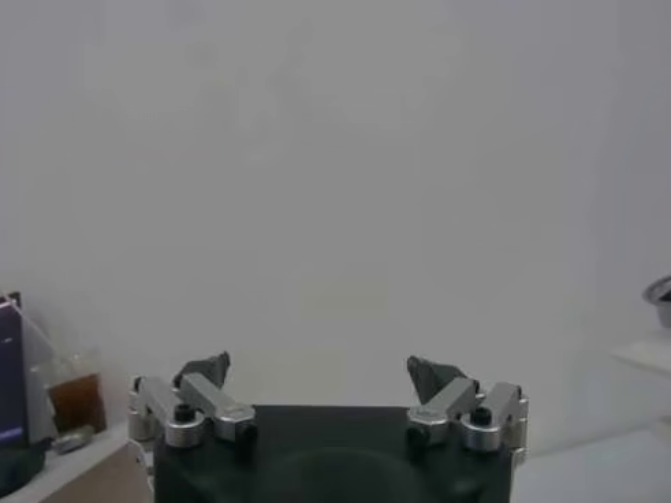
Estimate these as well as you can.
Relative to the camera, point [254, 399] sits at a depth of 69.5 cm.
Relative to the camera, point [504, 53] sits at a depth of 67.8 cm.
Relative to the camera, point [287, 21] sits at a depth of 70.6 cm.
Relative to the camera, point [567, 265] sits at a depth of 65.6 cm.
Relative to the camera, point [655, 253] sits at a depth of 64.6 cm.
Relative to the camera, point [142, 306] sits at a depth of 72.3 cm.
